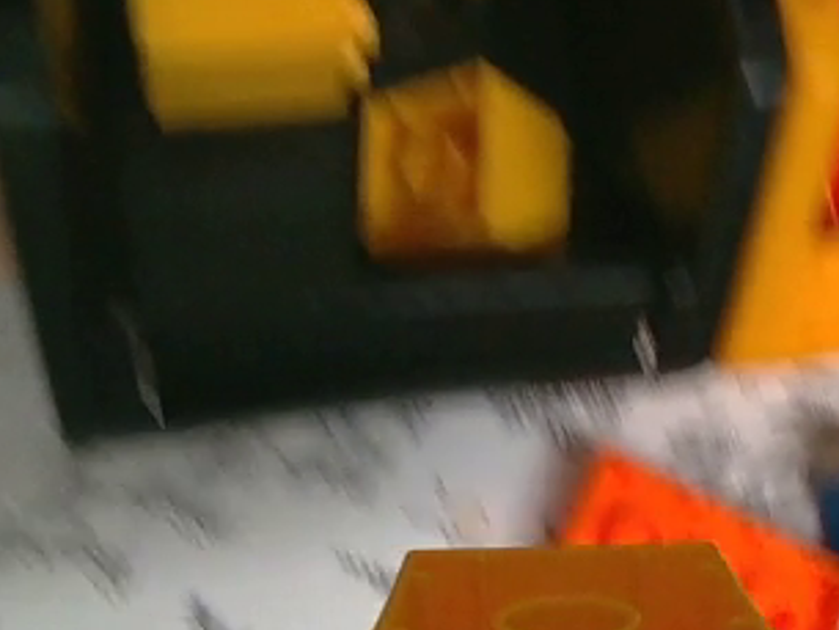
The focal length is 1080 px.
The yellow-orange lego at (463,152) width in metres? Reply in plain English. Roughly 0.042 meters.
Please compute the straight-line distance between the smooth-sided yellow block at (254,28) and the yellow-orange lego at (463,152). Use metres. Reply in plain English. Roughly 0.045 meters in a straight line.
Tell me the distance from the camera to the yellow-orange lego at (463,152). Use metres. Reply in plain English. About 0.213 meters from the camera.
